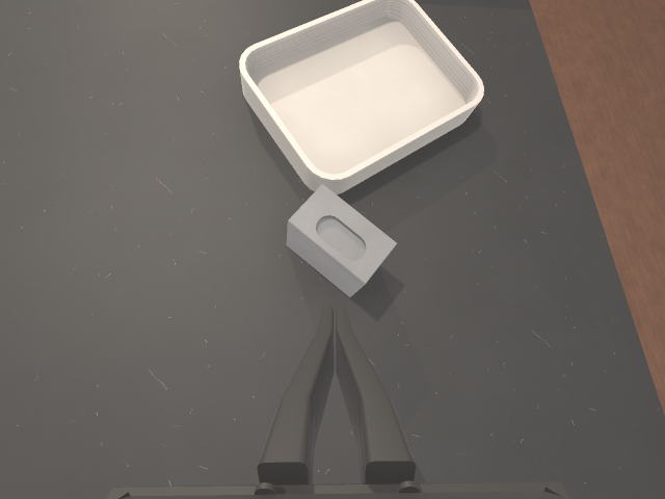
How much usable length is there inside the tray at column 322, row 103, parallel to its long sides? About 19 centimetres
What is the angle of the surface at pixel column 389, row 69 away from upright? About 90 degrees
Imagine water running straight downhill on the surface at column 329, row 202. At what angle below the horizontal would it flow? About 0 degrees
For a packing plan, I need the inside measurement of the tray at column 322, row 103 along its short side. About 14 centimetres
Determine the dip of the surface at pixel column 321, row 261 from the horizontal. About 90 degrees
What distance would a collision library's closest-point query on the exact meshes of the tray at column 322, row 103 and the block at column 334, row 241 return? About 2 centimetres
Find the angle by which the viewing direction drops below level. About 71 degrees
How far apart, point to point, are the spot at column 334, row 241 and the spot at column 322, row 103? About 16 centimetres
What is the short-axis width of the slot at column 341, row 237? About 2 centimetres
